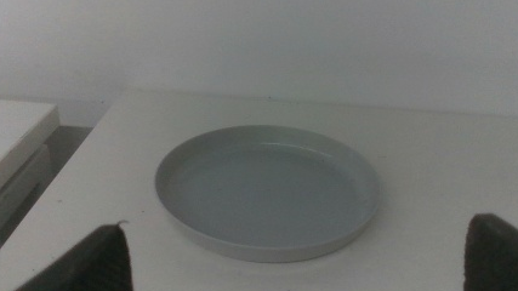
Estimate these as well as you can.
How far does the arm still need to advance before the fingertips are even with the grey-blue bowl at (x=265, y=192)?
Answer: Around 309 mm.
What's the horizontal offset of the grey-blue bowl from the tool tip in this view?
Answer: Left by 16 mm.
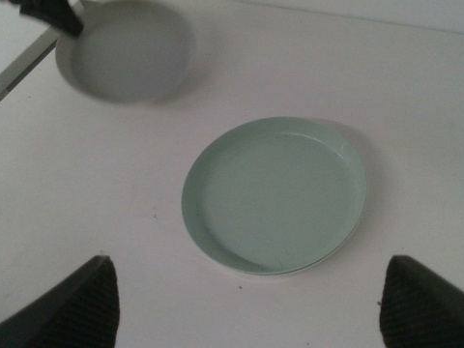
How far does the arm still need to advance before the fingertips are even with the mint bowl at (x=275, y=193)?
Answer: Around 317 mm.
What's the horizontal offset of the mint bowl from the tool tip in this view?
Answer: Right by 42 mm.
